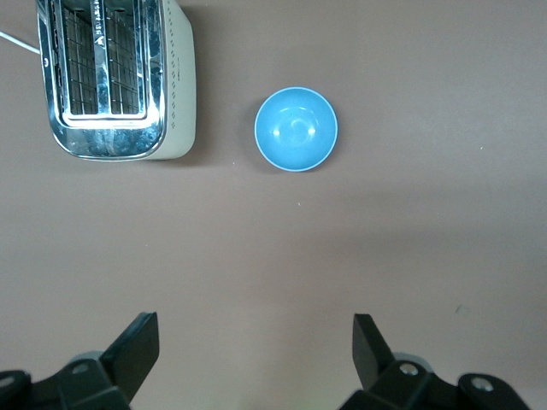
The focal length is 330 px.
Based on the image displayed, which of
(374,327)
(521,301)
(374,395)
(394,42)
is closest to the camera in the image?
(374,395)

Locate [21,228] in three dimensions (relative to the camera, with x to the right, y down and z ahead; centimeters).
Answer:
(-48.0, 3.7, 61.9)

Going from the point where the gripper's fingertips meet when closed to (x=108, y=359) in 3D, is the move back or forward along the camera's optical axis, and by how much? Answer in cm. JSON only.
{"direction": "back", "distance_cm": 4.9}

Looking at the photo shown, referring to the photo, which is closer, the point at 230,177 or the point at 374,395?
the point at 374,395

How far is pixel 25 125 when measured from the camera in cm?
59.0

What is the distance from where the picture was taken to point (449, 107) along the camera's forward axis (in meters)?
0.581

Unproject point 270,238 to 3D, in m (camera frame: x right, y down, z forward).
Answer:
(-0.011, 0.056, 0.620)

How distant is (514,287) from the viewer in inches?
24.83

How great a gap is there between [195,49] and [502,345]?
805 millimetres

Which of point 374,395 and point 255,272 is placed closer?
point 374,395

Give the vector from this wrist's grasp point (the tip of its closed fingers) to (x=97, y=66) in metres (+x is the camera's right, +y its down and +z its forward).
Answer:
(-0.215, -0.243, 0.251)

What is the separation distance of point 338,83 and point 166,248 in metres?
0.436

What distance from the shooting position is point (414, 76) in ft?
1.884

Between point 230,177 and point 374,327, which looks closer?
point 374,327

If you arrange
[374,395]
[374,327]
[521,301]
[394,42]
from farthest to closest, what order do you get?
1. [521,301]
2. [394,42]
3. [374,327]
4. [374,395]

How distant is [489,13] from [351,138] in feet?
1.012

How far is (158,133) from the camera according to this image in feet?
1.386

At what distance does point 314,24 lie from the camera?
56.4cm

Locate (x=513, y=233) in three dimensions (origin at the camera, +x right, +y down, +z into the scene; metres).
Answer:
(0.444, 0.047, 0.615)

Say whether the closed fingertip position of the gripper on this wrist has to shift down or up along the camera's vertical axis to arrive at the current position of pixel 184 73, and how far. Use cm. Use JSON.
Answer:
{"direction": "up", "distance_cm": 26.2}

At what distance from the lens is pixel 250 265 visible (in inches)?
24.70

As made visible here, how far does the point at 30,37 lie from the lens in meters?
0.566

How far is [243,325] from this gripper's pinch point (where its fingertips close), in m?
0.512

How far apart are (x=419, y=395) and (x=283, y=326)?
58.1 cm

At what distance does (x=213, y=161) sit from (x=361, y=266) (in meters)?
0.339

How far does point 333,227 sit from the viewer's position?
0.616 m

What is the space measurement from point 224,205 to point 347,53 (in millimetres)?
345
